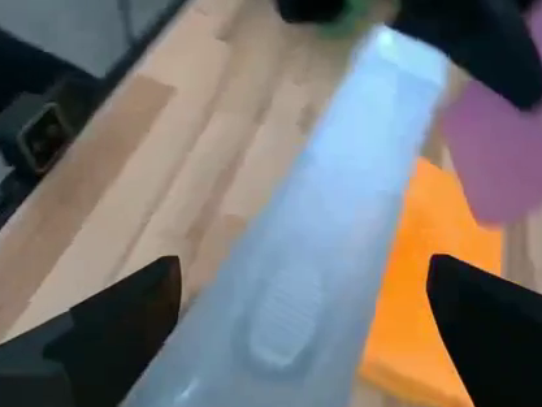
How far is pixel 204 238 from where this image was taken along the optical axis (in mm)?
339

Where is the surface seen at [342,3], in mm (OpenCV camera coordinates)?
(37, -104, 218)

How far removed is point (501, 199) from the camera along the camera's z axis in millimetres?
201

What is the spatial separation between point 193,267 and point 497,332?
0.873 ft

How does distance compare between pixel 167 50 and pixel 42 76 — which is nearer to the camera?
pixel 167 50

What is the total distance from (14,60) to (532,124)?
2.231 feet

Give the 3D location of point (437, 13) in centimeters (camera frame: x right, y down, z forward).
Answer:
(8.2, -9.4, 20.6)

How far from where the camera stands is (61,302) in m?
0.295

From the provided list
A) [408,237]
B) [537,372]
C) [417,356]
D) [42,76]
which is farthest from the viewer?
[42,76]

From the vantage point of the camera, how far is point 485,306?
0.272 feet

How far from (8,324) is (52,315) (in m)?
0.028

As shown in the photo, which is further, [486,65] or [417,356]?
[417,356]

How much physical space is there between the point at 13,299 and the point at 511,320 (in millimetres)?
314

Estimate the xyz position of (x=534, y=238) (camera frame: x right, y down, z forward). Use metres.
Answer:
(0.246, 0.033, 0.390)

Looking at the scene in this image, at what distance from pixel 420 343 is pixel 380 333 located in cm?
3.0

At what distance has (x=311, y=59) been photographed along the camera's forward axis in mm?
482

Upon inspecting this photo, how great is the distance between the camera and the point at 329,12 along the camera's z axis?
8.51 inches

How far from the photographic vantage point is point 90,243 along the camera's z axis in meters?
0.322

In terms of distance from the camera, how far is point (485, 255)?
35.4cm

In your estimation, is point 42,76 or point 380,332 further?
point 42,76

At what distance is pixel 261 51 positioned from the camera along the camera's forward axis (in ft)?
1.564

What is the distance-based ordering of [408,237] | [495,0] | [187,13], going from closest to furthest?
[495,0], [408,237], [187,13]
